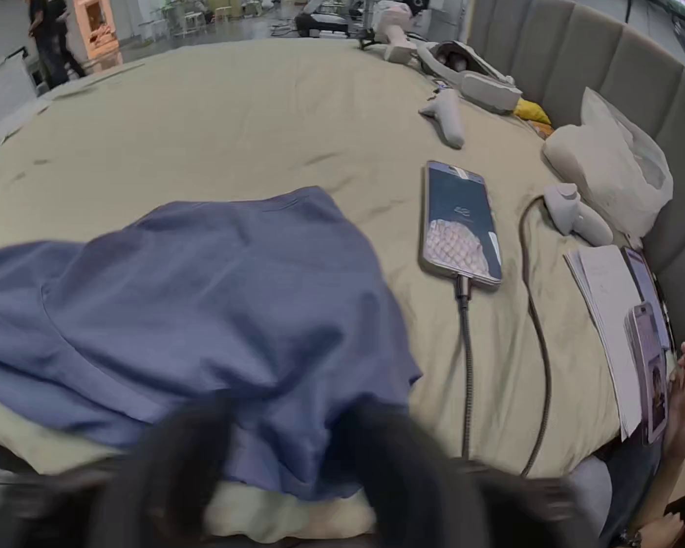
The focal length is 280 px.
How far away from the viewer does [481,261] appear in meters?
0.219

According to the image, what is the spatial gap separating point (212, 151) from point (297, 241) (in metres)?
0.151

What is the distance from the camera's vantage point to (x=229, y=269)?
0.670 feet

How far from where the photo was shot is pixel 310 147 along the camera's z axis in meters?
0.284

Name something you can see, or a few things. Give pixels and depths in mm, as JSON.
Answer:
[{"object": "phone", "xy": [462, 224], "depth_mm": 240}]

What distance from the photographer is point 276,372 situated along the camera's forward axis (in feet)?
0.553

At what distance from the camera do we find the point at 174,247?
20.6 cm

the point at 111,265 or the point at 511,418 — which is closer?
the point at 511,418

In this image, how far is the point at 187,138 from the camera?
0.274m

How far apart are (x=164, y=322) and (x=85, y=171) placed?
0.257 metres

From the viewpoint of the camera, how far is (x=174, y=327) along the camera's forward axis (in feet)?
0.560

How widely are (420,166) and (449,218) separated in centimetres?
8.7

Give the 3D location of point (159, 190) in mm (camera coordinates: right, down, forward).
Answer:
(-174, -82, 220)

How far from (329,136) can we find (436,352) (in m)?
0.261

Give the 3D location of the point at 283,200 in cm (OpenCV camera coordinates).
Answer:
(-4.8, -6.2, 22.4)

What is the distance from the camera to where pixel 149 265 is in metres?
0.193

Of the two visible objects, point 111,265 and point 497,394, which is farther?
point 111,265
